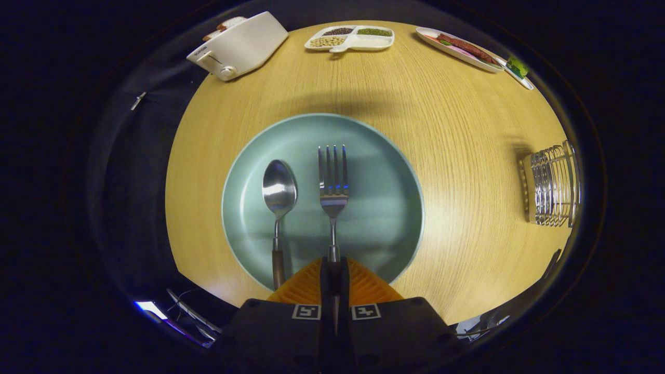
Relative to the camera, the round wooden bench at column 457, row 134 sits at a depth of 5.7 inches.
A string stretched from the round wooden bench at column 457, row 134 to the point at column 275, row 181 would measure 8.2 inches.
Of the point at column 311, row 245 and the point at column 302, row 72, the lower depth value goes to the point at column 311, row 245.
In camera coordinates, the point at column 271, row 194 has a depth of 6.7 inches.
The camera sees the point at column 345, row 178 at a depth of 6.0 inches.
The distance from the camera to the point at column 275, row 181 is 6.7 inches.
